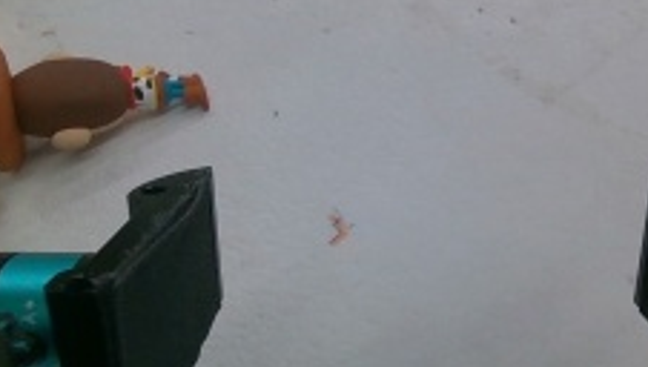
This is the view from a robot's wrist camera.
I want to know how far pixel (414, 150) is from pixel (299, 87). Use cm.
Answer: 5.1 cm
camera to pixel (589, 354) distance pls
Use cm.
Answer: 16.1 cm
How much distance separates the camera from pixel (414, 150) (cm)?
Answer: 20.7 cm
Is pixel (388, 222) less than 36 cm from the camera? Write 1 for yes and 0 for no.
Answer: 1
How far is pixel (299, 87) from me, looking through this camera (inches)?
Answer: 9.0 in
